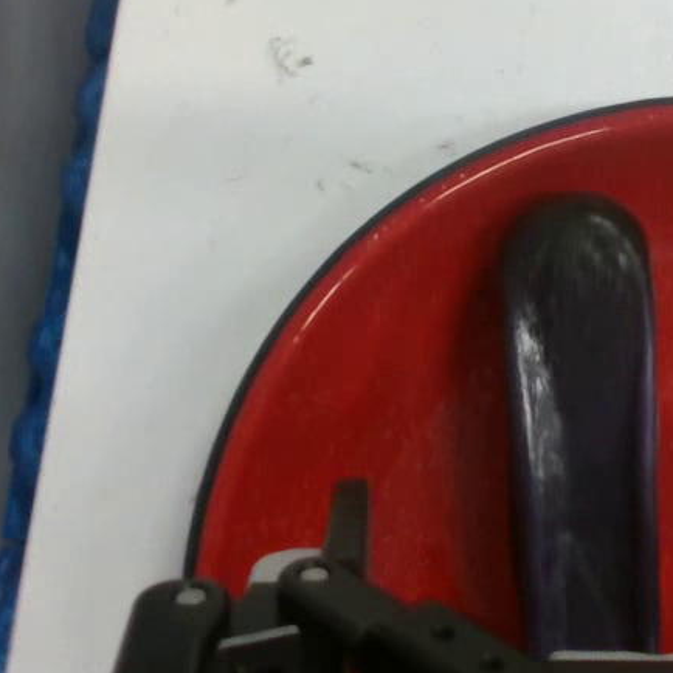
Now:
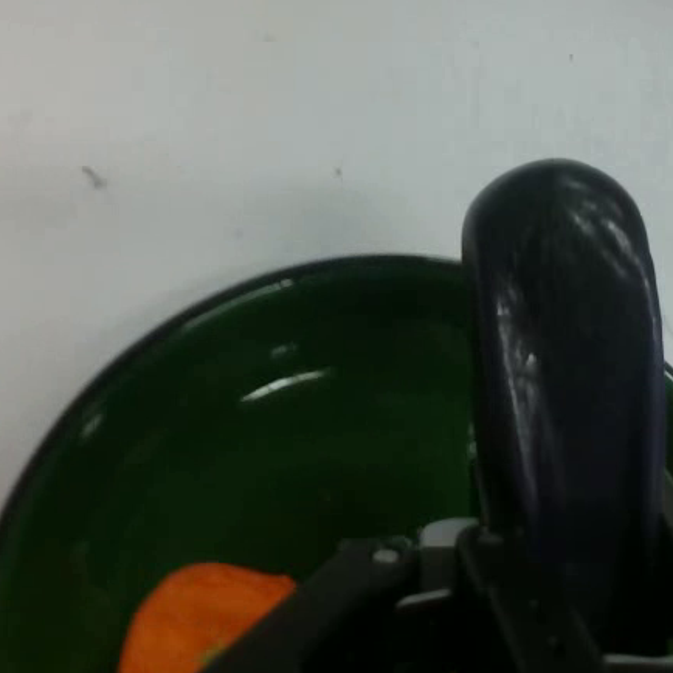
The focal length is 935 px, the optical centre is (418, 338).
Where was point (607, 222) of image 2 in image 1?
moved
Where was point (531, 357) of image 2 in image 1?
moved
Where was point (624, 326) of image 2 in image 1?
moved
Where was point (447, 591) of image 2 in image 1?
moved
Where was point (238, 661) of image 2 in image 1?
on the gripper
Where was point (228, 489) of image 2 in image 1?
out of view
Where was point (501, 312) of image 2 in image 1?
moved
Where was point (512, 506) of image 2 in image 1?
moved
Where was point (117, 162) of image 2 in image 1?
out of view
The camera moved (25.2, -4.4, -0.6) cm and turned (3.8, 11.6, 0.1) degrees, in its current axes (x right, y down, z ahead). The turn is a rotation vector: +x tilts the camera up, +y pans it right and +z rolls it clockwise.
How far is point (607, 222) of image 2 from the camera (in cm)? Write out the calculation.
Same point in image 1: it moved, so can't triangulate
Estimated depth ~ 16.1 cm
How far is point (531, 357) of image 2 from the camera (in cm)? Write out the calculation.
Same point in image 1: it moved, so can't triangulate
Estimated depth ~ 15.7 cm
